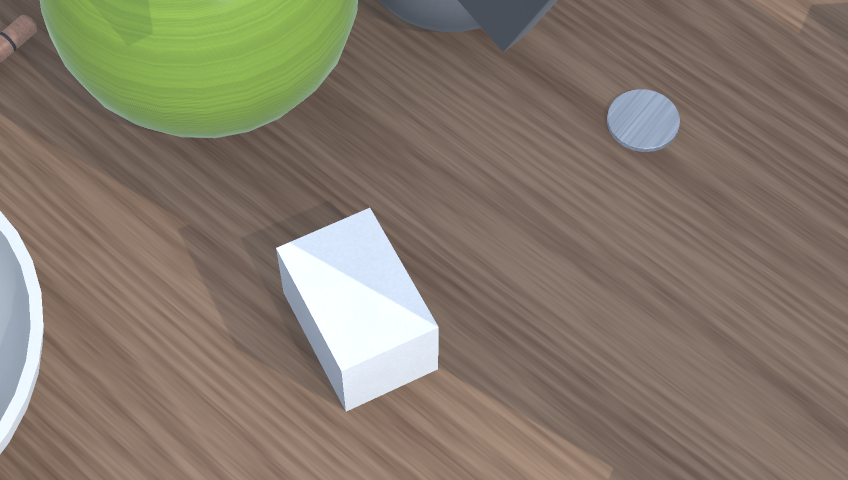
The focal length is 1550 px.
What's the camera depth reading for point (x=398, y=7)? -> 426 mm.
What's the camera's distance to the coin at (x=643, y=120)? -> 434 mm.
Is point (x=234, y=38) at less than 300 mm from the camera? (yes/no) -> No.
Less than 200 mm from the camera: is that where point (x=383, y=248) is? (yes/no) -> No.
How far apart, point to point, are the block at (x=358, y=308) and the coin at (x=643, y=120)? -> 107 mm.
